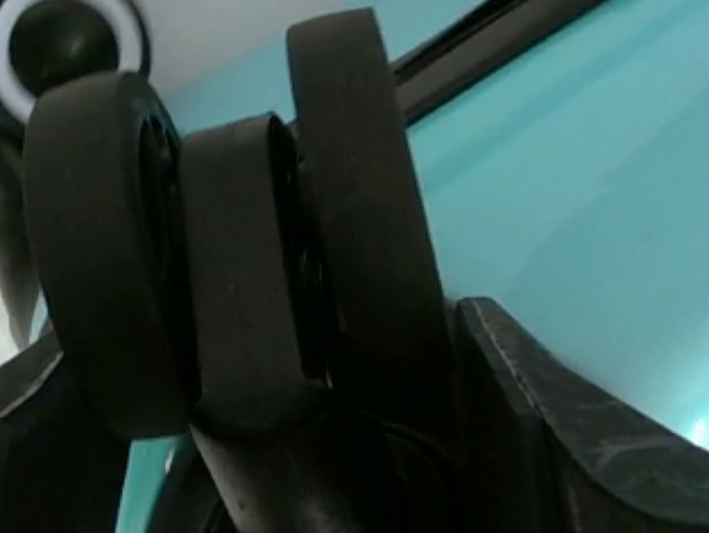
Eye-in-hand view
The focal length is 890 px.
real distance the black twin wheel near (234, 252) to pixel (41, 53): 0.188 metres
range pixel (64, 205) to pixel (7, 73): 0.179 metres
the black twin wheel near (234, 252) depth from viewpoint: 0.114 metres
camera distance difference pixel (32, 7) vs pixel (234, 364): 0.154 metres
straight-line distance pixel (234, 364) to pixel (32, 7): 0.197 metres
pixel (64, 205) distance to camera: 0.106 metres
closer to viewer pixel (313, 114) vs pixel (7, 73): pixel (313, 114)
